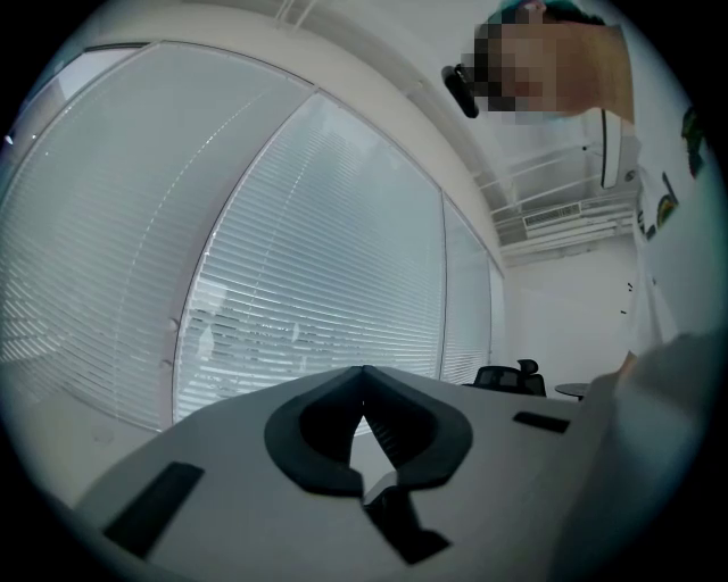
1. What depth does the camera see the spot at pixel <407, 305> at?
Maybe 770mm.
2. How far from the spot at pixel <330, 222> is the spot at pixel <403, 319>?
roughly 501mm
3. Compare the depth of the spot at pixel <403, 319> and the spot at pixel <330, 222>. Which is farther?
The spot at pixel <403, 319>, I'd say.
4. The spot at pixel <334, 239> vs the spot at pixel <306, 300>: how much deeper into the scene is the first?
It's 85mm farther away.
